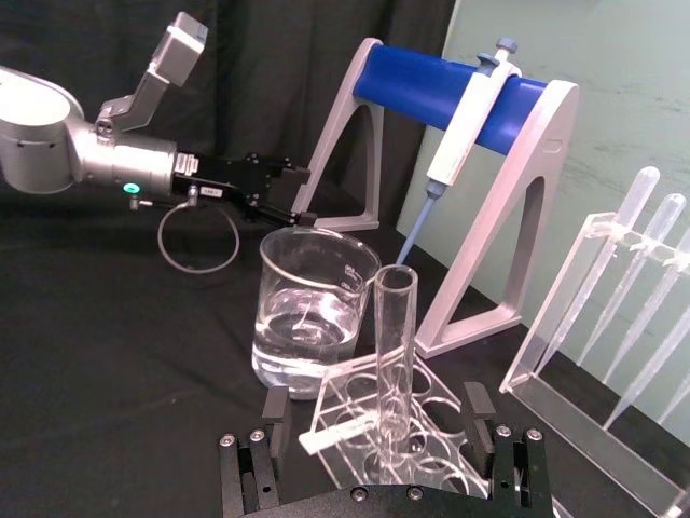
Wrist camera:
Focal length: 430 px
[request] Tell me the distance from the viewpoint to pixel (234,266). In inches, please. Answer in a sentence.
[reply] Seen from the camera, pixel (234,266) lies at a depth of 20.3 in.
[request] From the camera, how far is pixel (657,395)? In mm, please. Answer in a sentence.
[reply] The z-distance from the camera to pixel (657,395) is 684 mm.
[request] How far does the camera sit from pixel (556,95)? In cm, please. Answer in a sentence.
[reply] In camera coordinates, pixel (556,95) has a depth of 35.3 cm.
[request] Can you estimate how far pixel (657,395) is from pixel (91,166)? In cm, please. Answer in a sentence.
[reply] From pixel (91,166) to pixel (657,395) it is 85.5 cm.
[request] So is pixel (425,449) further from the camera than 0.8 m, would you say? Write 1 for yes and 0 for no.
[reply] 0
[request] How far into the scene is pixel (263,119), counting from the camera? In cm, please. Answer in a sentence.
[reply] Pixel (263,119) appears at a camera distance of 89.4 cm.
